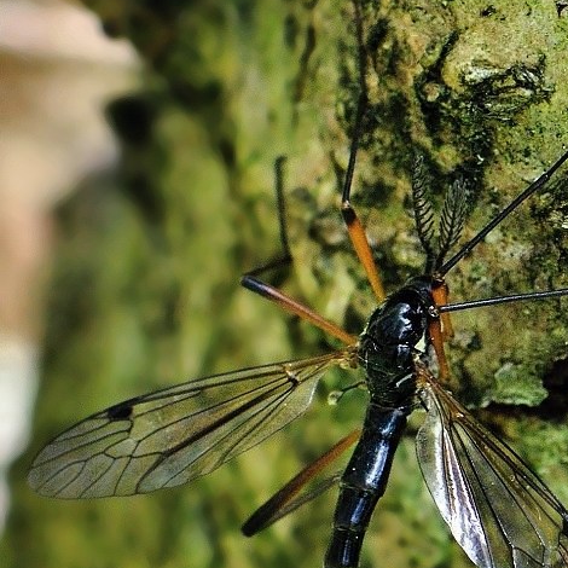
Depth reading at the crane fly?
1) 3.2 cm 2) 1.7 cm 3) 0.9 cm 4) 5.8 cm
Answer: 4
